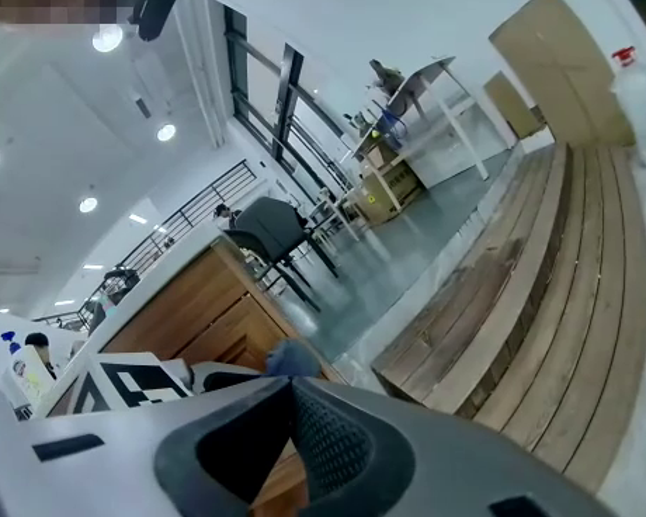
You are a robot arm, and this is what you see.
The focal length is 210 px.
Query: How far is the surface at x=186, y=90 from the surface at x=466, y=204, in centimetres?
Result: 573.4 centimetres
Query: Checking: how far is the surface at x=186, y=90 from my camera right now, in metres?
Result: 3.563 metres
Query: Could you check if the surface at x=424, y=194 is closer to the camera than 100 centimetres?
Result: No
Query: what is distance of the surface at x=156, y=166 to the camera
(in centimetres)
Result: 444.3 centimetres
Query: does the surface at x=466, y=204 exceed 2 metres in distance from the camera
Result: No
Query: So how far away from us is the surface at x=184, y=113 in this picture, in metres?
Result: 4.090 metres
